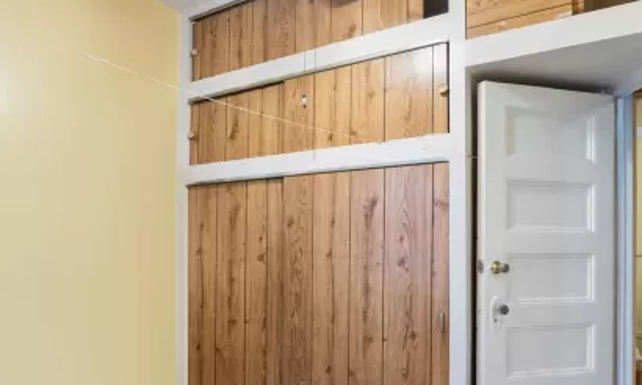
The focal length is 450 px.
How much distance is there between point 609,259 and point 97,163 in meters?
2.68

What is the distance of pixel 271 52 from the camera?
2725 millimetres

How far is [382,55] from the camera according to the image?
2435mm

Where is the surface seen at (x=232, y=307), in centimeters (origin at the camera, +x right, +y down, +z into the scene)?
(-56, 72, 270)

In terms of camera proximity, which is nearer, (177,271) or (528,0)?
(528,0)

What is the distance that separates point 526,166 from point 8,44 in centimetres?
250

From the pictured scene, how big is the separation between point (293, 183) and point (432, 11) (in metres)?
1.10

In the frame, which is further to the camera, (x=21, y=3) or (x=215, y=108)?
(x=215, y=108)

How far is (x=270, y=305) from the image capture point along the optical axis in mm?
2578

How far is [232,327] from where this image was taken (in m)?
2.68

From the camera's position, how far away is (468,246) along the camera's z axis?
2.18m

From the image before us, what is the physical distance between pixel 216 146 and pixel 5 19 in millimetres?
1267

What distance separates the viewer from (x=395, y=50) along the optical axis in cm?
240

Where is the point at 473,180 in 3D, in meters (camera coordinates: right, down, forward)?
(0.68, -0.03, 2.29)

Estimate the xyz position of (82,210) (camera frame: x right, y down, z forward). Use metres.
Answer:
(-1.31, 0.10, 2.31)

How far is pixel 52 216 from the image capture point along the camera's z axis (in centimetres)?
216

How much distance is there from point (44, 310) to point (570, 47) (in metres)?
2.63

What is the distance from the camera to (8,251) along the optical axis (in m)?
1.94

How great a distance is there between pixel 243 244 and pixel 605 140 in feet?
6.28

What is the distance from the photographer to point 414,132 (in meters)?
2.32

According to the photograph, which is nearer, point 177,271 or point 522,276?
point 522,276
